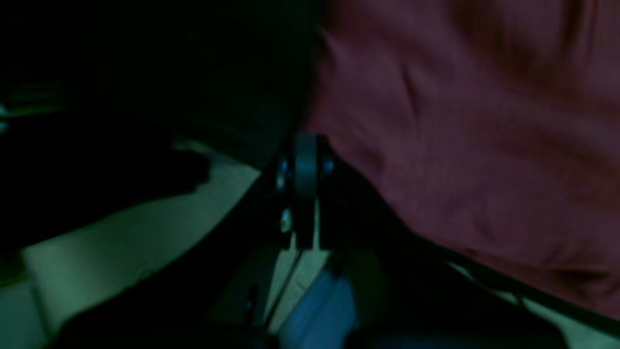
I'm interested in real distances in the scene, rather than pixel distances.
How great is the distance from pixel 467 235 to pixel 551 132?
0.08 metres

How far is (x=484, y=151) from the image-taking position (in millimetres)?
158

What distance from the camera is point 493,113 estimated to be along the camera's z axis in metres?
0.15

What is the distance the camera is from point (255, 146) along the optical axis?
218 millimetres

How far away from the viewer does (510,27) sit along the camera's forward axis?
138 mm

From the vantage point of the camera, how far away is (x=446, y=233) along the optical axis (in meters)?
0.18

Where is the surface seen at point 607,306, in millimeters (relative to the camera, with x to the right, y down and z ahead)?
(182, 81, 158)

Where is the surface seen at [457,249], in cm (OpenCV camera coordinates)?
(9.9, 5.1, 18.0)

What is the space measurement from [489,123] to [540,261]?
0.09 metres

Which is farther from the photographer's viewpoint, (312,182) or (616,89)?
(616,89)

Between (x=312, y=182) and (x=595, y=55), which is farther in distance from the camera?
(x=595, y=55)

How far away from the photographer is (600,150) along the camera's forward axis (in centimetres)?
13.9

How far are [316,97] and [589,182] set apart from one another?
0.17 meters

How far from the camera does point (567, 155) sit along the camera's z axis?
145mm

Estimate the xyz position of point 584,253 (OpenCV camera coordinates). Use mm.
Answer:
(162, 46, 155)

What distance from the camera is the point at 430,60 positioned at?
155mm

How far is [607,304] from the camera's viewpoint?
15.8cm

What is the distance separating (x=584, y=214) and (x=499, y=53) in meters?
0.10

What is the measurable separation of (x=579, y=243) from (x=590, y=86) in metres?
0.09

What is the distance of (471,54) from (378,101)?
5.5cm
